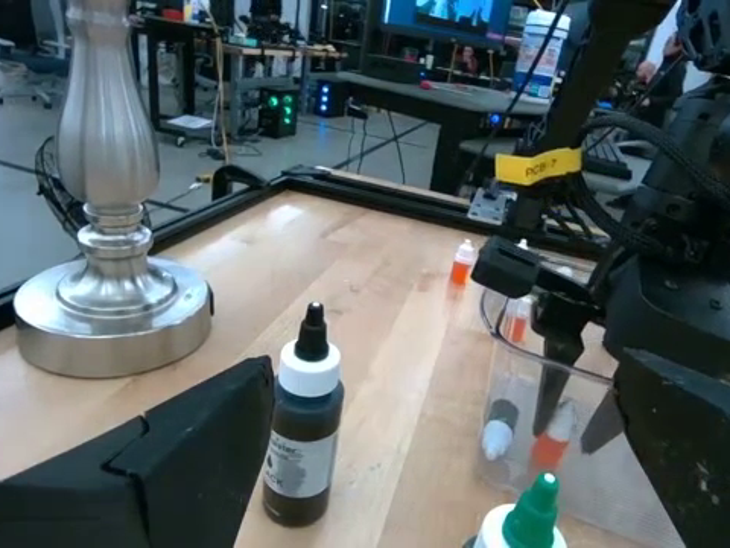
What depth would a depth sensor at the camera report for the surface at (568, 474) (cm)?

26.4cm

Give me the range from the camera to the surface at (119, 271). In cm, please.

35.2cm

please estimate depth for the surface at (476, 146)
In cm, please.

103.0cm

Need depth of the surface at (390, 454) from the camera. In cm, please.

30.4cm

